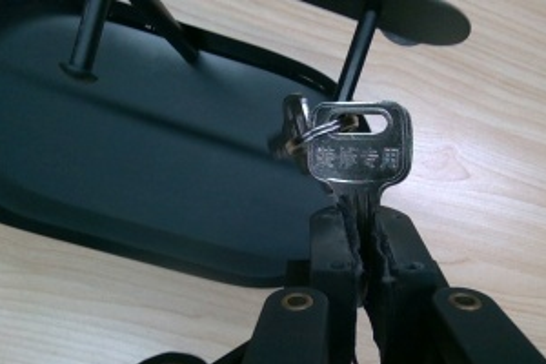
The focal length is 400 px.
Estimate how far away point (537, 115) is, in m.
0.302
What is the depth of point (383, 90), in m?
0.289
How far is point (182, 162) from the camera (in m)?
0.279
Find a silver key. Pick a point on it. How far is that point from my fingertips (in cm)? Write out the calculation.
Where the fingertips would meet: at (356, 241), depth ~ 11.2 cm
Silver key: at (359, 161), depth ~ 10.7 cm
Ahead = object depth - fingertip depth = 10.7 - 11.2 = -0.5 cm
Right of the fingertips ~ 0.0 cm
Down from the fingertips ~ -2.2 cm
Distance = sqrt(ahead**2 + right**2 + down**2) = sqrt((-0.5)**2 + 0.0**2 + (-2.2)**2) = 2.3 cm
